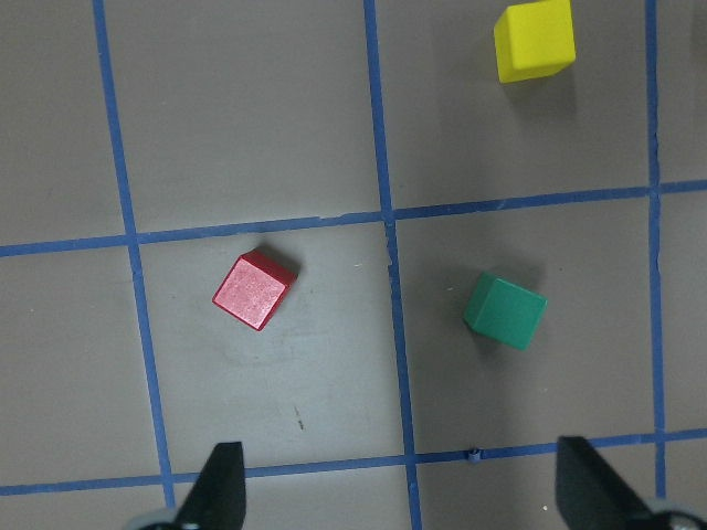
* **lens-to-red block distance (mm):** 431
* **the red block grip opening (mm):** 49
